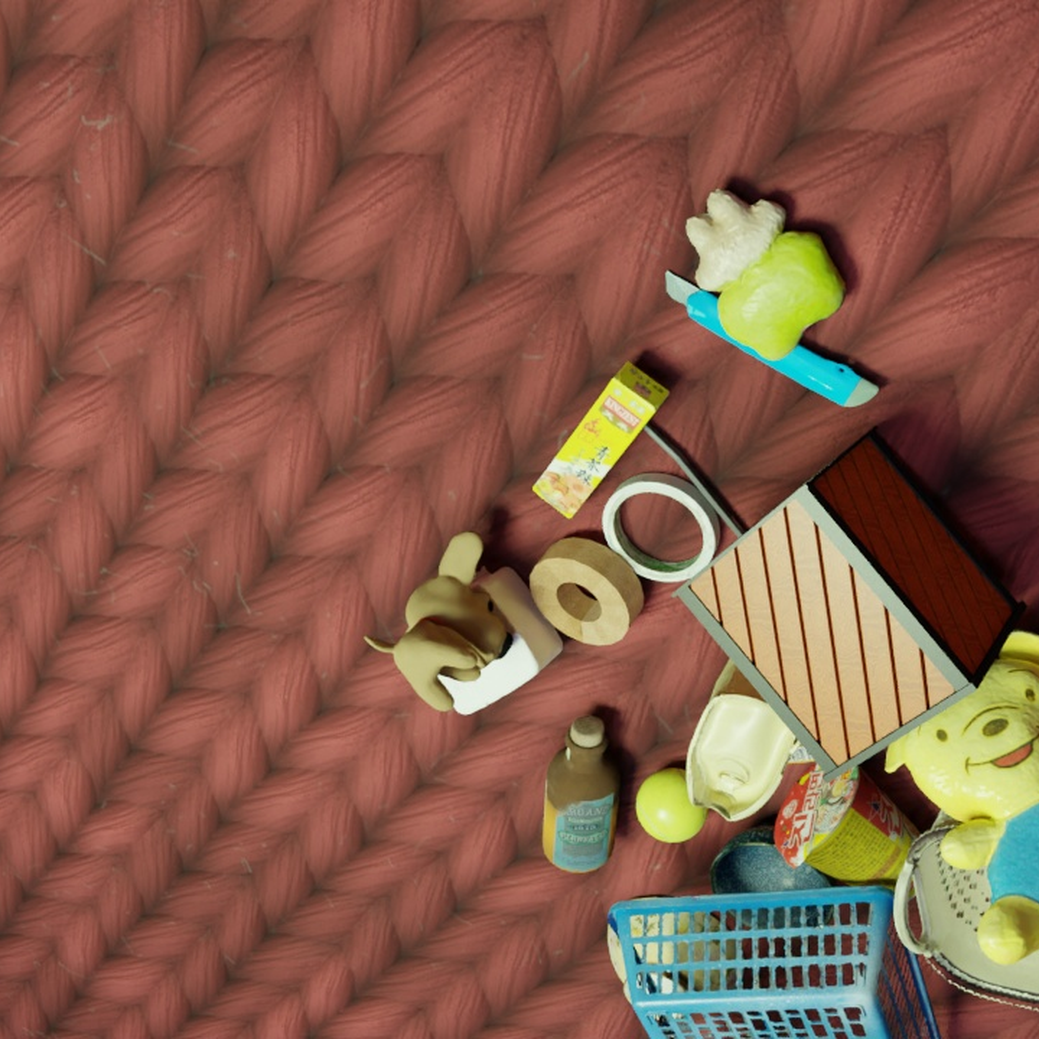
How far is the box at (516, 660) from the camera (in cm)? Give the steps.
Edges: (438, 681), (541, 612)
True size: about 10.8 cm
Size in pixels = sqrt((541 - 438)^2 + (681 - 612)^2) = 124 px
Focal length: about 1320 px
Depth = focal length * true size / size in pixels = 1320 * 10.8 / 124 = 115.0 cm
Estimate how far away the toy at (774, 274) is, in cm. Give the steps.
Edges: (711, 191), (825, 319)
True size: about 11.8 cm
Size in pixels = sqrt((825 - 711)^2 + (319 - 191)^2) = 171 px
Depth = focal length * true size / size in pixels = 1320 * 11.8 / 171 = 91.1 cm
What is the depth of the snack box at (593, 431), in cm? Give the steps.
Edges: (648, 374), (551, 506)
True size: about 12.7 cm
Size in pixels = sqrt((648 - 551)^2 + (506 - 374)^2) = 164 px
Depth = focal length * true size / size in pixels = 1320 * 12.7 / 164 = 102.2 cm
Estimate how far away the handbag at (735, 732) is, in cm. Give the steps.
Edges: (752, 686), (692, 802)
True size: about 10.6 cm
Size in pixels = sqrt((752 - 692)^2 + (802 - 686)^2) = 131 px
Depth = focal length * true size / size in pixels = 1320 * 10.6 / 131 = 106.8 cm
